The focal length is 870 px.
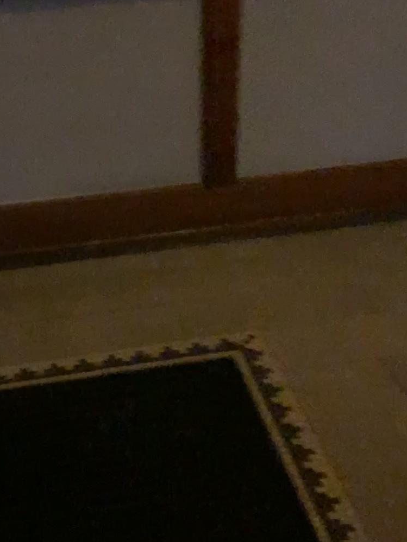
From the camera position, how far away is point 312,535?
187 centimetres

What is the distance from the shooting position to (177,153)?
2.79 meters

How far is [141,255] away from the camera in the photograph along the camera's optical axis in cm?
286

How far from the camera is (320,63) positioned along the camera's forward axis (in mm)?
2750

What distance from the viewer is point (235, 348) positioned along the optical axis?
95.7 inches

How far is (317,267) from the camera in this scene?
110 inches

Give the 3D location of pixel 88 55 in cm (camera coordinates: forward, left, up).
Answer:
(256, 34, 64)

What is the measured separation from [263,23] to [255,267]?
0.76 m

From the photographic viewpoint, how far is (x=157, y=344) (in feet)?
8.03

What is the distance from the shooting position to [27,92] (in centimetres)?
257

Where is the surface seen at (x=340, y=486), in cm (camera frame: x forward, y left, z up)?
(200, -31, -49)

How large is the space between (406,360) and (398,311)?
24 cm

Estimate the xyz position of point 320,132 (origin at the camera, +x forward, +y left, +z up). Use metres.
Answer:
(2.88, -0.39, 0.46)

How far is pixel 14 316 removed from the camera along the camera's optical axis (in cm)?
257
